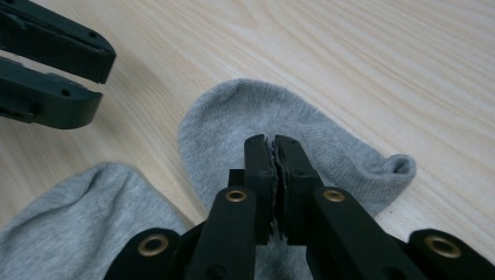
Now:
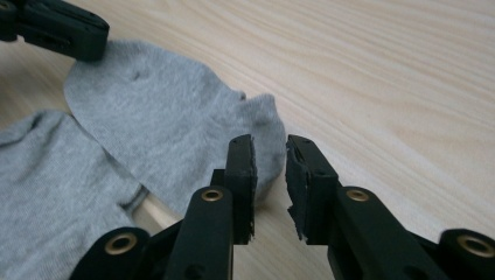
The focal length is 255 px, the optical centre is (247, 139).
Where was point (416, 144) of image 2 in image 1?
out of view
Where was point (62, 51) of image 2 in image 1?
moved
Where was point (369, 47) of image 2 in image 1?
out of view
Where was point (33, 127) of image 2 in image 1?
[90, 187]
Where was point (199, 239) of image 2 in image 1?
on the gripper
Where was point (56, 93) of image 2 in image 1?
[114, 130]
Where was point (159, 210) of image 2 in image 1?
out of view
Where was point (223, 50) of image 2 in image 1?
[335, 101]
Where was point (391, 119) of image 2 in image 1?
out of view
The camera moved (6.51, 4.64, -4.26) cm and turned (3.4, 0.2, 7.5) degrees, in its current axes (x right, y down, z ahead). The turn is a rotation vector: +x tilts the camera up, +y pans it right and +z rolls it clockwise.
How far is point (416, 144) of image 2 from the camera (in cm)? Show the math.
Same point in image 1: out of view, so can't triangulate
Estimated depth ≈ 13.9 cm
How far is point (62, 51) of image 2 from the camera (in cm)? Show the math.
Same point in image 1: it moved, so can't triangulate
Estimated depth ≈ 15.8 cm
